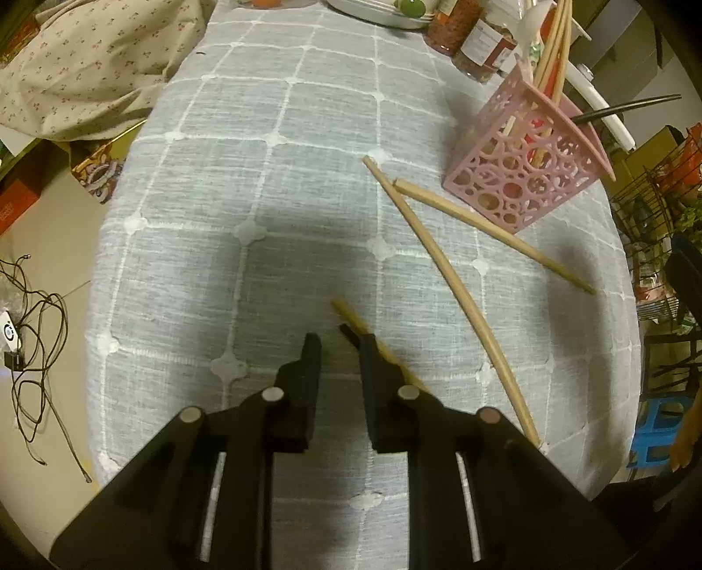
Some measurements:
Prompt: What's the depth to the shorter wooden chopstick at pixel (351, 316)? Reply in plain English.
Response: It's 0.131 m away.

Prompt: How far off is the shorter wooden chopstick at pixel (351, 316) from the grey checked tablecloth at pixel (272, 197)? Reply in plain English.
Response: Estimated: 0.077 m.

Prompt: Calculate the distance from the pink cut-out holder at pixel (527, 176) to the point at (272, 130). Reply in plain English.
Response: They're about 0.162 m apart.

